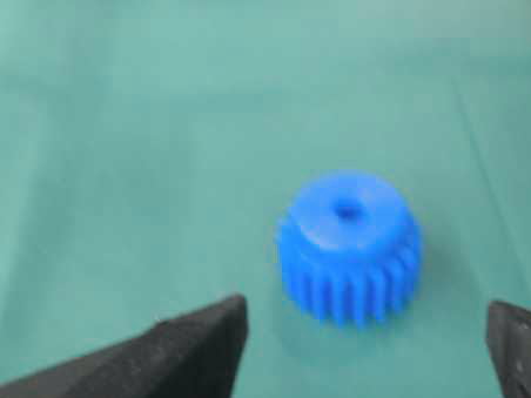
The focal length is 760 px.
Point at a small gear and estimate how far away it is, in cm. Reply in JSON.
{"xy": [348, 234], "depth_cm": 32.3}
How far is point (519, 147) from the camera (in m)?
0.428
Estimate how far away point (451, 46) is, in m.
0.491
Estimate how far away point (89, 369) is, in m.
0.106
